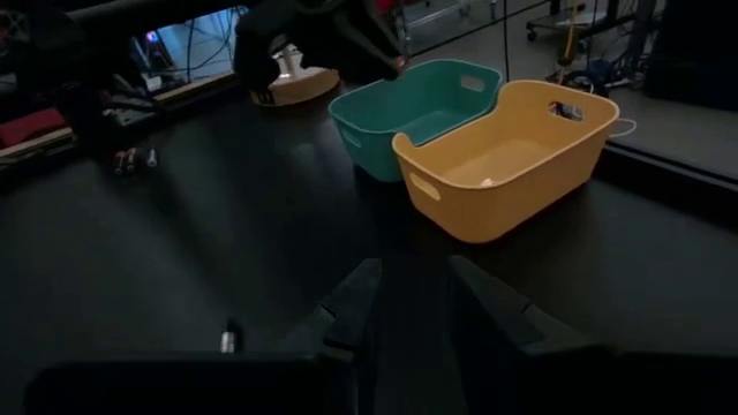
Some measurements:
Input: After a vertical flip of this frame, where would the yellow bin at pixel [496, 168] appear: left or right?
Output: right
Input: Would cropping away the left half of the photo leave the yellow bin at pixel [496, 168] in it?
Output: yes
